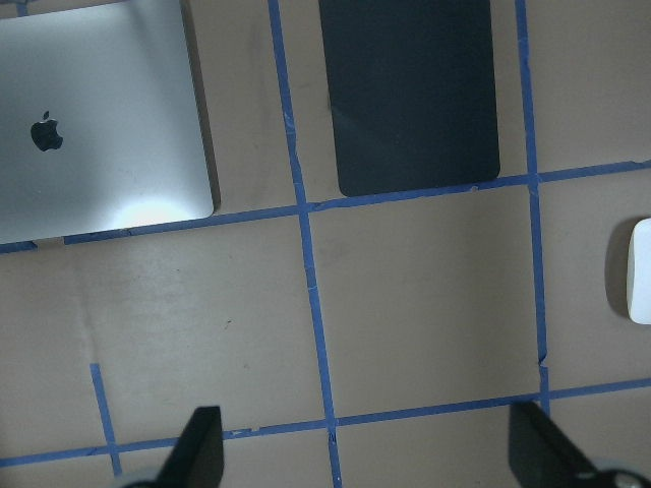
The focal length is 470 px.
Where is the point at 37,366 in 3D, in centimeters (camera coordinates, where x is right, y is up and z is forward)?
(-32.0, -13.7, 50.9)

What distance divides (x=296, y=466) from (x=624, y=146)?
493mm

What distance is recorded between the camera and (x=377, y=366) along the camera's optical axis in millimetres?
516

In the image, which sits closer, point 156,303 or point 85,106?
point 85,106

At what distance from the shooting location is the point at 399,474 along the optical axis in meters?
0.537

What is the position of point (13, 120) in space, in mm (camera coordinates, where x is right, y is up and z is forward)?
(-315, 119, 462)

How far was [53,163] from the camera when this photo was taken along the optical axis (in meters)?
0.470

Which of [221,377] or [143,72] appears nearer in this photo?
[143,72]

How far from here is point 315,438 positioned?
1.733 feet

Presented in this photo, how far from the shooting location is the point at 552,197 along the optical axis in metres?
0.489

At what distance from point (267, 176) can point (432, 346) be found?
25.5 centimetres

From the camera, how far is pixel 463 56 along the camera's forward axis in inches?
18.24

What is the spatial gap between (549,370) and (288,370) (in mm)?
289

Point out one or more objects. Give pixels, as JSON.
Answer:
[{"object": "mouse", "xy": [641, 273]}]

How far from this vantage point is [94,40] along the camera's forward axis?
0.453 metres

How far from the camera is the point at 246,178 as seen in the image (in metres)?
0.481
